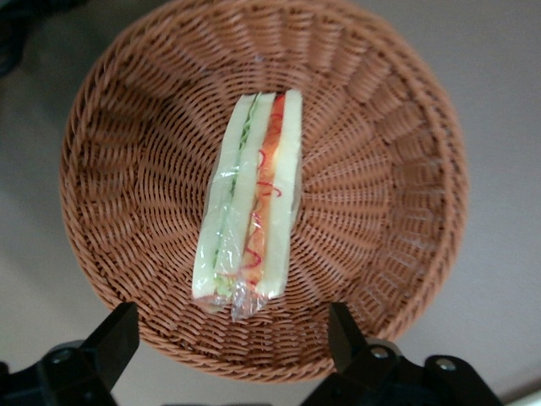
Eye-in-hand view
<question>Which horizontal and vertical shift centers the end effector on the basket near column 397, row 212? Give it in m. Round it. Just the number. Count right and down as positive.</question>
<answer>(0.11, -0.03)</answer>
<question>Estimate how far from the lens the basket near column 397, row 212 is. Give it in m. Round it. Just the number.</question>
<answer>0.26</answer>
